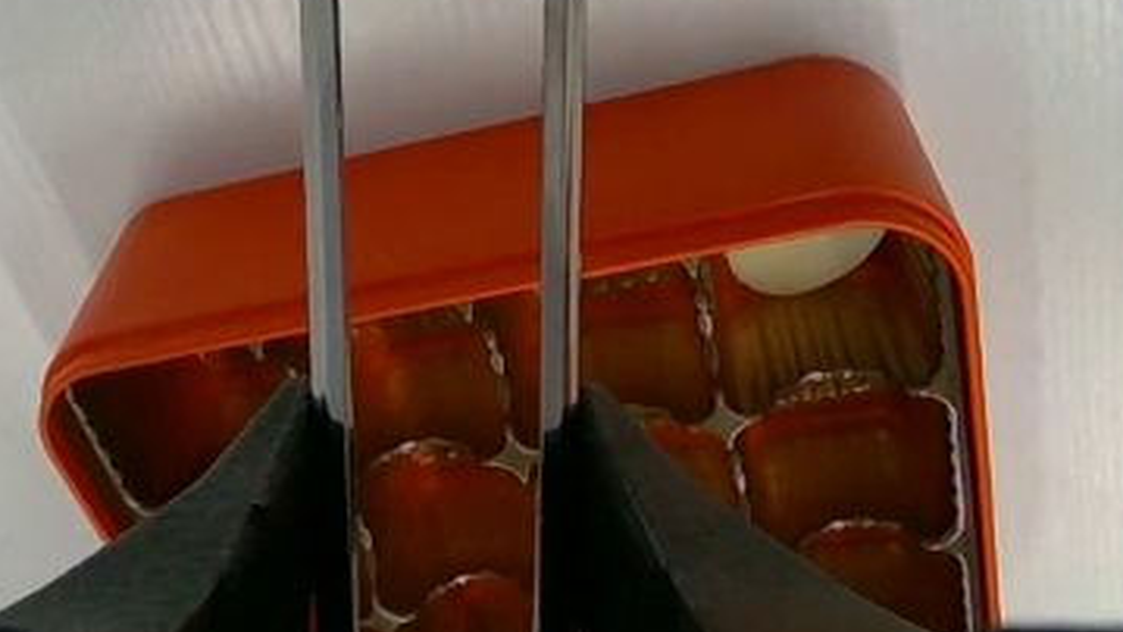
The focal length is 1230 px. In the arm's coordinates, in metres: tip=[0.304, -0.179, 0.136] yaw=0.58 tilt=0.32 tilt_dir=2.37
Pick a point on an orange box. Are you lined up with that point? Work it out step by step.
Orange box: pixel (799, 145)
Spot straight below the gripper: (491, 30)
Gap right in the picture ~ 0.057 m
Gap up in the picture ~ -0.006 m
Picture right, in the arm's axes = (cos(yaw), sin(yaw)) = (cos(0.58), sin(0.58)) = (0.836, 0.548)
Picture up, in the arm's axes = (-sin(yaw), cos(yaw)) = (-0.548, 0.836)
Move = gap right * picture right + gap up * picture up = 0.057 * (0.836, 0.548) + (-0.006) * (-0.548, 0.836) = (0.051, 0.026) m
Target = tip + move = (0.304, -0.179) + (0.051, 0.026) = (0.355, -0.153) m
Distance to move = sqrt(0.051**2 + 0.026**2) = 0.057 m
Lined up (within 0.02 m)? 0.057 >= 0.02, so no
